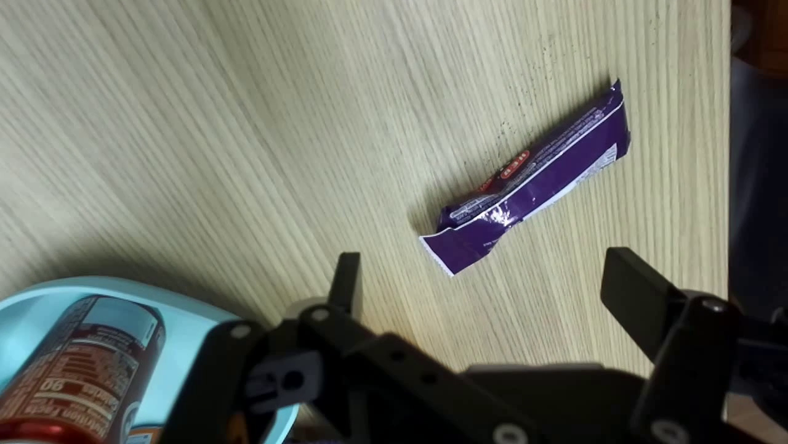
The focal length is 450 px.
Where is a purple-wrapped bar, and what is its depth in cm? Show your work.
Location: (586, 143)
Opposite edges: (432, 255), (625, 114)
Apparent span = √((625 - 432)² + (255 - 114)²) = 239 px
Actual span ≈ 13.9 cm
Distance = focal length · actual span / apparent span = 450 · 13.9 / 239 = 26.2 cm
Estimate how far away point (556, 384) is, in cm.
8.9
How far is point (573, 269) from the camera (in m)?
0.331
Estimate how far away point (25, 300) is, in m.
0.243
